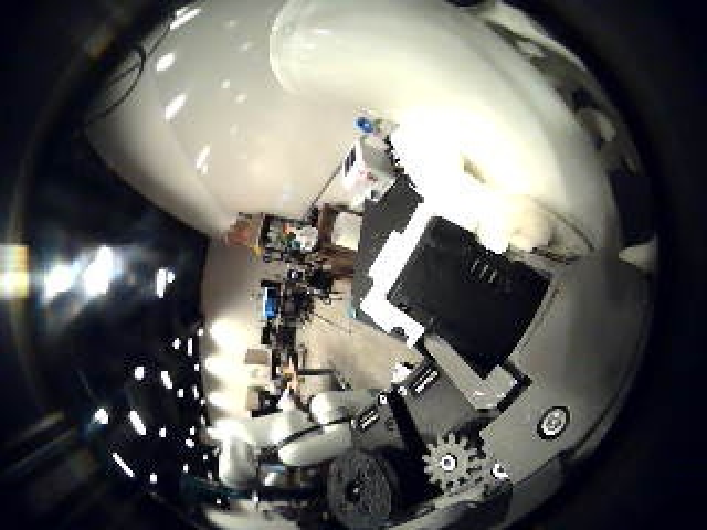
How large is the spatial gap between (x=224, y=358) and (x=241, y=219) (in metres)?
6.019

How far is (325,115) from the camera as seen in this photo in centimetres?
67.8

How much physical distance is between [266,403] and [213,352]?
5182 mm

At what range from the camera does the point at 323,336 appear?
3.262m

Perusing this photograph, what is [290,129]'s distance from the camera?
773 mm

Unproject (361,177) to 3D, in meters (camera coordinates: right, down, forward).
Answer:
(0.044, -0.348, 0.647)

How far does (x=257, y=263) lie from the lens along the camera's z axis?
19.508 feet

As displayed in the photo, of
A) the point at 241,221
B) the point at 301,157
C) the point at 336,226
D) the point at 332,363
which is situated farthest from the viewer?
the point at 332,363

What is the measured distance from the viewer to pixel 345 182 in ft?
2.332

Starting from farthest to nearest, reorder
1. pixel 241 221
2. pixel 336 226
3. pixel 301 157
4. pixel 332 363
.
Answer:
1. pixel 332 363
2. pixel 241 221
3. pixel 336 226
4. pixel 301 157

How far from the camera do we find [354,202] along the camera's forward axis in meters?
1.532

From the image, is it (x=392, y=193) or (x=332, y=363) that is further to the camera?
(x=332, y=363)

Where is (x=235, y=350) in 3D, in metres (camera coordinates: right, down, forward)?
(-4.363, 3.334, 5.075)

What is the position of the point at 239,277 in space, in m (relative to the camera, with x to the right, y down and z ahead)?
(-4.203, 0.573, 5.630)

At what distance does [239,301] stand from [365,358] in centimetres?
566.1

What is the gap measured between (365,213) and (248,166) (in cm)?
111.9

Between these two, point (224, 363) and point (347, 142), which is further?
point (224, 363)

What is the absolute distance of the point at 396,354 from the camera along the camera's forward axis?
147.1cm

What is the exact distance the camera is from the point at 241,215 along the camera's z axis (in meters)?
2.286

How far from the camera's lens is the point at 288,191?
1.510 m

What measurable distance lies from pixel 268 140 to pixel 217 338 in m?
7.100

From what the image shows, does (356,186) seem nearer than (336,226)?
Yes

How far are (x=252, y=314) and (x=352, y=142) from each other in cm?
657.4
